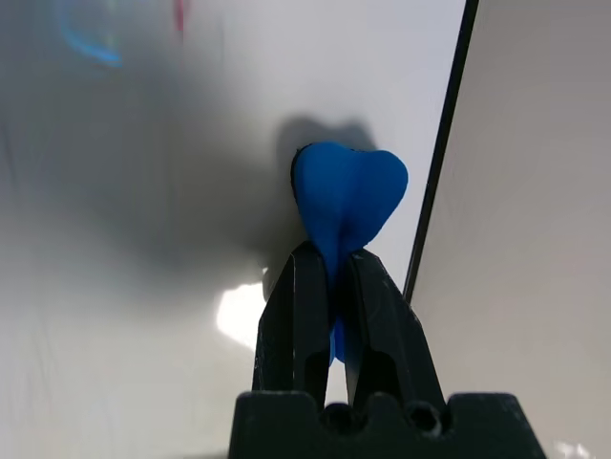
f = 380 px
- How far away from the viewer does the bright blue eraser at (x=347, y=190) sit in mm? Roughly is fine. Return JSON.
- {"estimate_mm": 115}
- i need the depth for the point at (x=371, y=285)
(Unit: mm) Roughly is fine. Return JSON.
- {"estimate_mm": 95}
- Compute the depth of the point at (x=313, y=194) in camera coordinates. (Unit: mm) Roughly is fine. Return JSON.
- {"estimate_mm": 112}
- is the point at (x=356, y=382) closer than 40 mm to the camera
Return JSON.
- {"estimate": false}
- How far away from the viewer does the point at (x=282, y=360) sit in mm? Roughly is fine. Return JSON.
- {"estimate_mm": 76}
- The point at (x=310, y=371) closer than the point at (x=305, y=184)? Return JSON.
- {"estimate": true}
